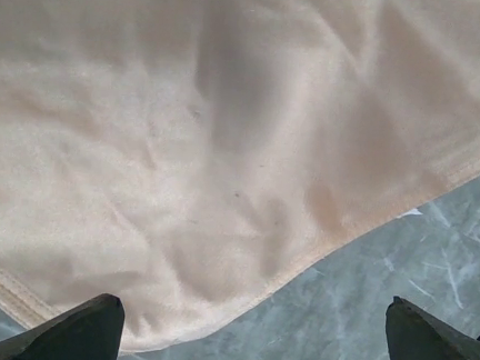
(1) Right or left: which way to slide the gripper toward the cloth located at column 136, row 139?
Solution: Horizontally, the cloth located at column 136, row 139 is offset from the gripper to the left.
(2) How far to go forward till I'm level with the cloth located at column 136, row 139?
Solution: The gripper's remaining advance to be level with the cloth located at column 136, row 139 is 74 mm.
